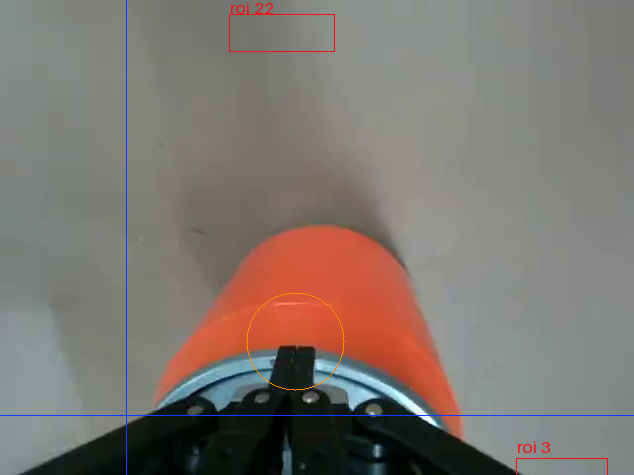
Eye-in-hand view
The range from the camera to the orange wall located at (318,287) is 19.5 cm.
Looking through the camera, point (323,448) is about 8.1 cm away.
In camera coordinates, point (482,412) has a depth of 38.6 cm.
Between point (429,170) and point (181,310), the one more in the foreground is point (429,170).
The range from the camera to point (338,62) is 30.1 cm.
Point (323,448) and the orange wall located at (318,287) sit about 11.6 cm from each other.
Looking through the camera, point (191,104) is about 31.7 cm away.
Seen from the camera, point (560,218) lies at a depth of 32.7 cm.
